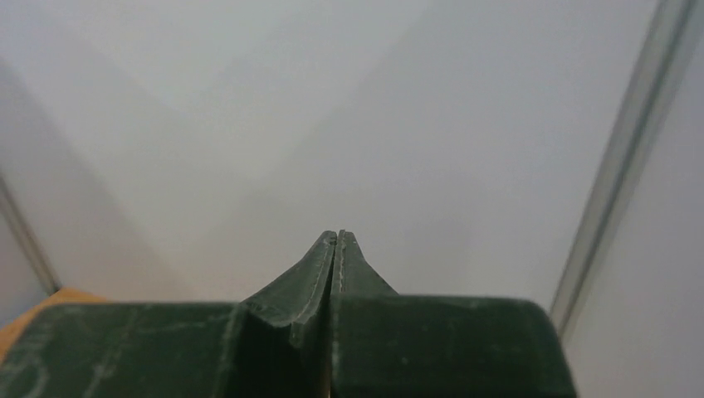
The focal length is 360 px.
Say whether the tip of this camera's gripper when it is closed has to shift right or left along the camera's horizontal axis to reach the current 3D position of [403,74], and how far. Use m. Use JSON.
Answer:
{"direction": "right", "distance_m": 0.074}

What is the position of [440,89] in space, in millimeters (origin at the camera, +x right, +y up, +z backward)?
(113, 133, -437)

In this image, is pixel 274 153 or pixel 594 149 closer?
pixel 594 149

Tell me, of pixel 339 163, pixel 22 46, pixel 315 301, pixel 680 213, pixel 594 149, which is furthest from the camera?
pixel 22 46

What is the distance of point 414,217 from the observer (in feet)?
1.738

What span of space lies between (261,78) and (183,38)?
0.440ft

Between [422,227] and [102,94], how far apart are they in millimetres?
593

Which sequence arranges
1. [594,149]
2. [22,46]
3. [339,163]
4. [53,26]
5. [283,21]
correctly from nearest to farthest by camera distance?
1. [594,149]
2. [283,21]
3. [339,163]
4. [53,26]
5. [22,46]

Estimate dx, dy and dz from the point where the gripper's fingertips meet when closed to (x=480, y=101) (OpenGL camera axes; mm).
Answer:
(165, 133, -279)

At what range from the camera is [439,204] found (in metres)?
0.506

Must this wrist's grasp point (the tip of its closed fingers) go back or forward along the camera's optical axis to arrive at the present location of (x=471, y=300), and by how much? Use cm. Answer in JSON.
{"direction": "back", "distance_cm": 11.6}

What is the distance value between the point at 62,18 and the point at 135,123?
19.0cm

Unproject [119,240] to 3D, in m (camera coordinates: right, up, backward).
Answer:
(-0.516, -0.099, -0.798)

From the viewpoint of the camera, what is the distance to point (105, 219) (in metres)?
0.780

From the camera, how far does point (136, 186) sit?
70.0 centimetres

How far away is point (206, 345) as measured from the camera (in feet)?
0.102

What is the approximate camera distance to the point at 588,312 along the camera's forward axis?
1.461 feet

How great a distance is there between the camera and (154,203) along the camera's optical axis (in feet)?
2.308

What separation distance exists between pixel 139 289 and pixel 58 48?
54.8 centimetres

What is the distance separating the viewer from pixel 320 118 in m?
0.508

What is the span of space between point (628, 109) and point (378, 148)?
0.284 m

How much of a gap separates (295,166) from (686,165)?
1.490 feet

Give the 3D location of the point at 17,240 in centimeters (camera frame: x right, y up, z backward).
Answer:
(-84.8, -11.3, -90.5)

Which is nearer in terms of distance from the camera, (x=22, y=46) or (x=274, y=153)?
(x=274, y=153)

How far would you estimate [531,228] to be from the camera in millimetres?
478

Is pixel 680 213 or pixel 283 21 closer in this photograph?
pixel 680 213

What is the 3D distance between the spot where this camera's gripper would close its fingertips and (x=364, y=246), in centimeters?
43.9
